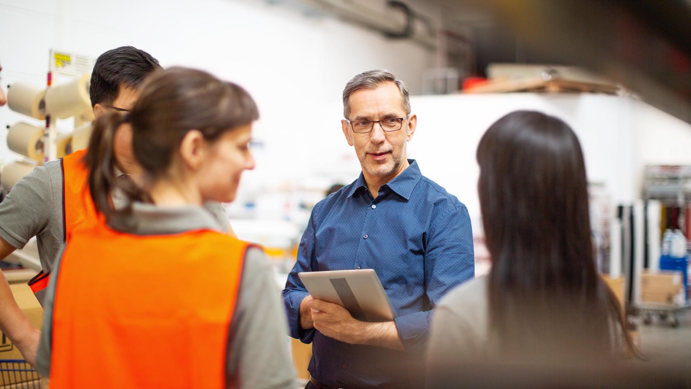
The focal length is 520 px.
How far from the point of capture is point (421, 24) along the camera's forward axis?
422 millimetres

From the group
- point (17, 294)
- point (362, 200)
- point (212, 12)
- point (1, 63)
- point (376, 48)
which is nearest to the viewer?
point (362, 200)

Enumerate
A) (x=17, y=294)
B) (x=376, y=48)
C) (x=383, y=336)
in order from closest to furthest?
(x=383, y=336) → (x=17, y=294) → (x=376, y=48)

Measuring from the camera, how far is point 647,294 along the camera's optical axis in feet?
13.8

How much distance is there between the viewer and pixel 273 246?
5.23 meters

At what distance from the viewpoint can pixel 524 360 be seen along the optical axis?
468 millimetres

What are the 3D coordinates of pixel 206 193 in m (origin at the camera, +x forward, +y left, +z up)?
(0.78, 0.21, 0.00)

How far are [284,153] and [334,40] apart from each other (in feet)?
5.04

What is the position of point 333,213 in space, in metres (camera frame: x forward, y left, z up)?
(1.68, 0.04, -0.06)

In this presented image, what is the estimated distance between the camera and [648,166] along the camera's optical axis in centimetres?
39

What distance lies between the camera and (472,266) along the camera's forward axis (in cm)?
143

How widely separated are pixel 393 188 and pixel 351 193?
0.16 metres

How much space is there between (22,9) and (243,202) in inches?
117

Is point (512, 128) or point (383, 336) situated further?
point (383, 336)

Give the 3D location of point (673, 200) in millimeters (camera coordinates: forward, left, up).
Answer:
(4770, -3022, -58)

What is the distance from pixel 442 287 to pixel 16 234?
1.08 metres

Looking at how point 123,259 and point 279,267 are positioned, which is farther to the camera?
point 279,267

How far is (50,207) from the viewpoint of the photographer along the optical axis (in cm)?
127

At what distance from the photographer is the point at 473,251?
1462 mm

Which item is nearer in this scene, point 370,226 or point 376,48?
point 370,226

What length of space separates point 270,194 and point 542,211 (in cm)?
521

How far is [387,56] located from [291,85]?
4.77ft

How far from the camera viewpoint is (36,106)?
8.03 feet
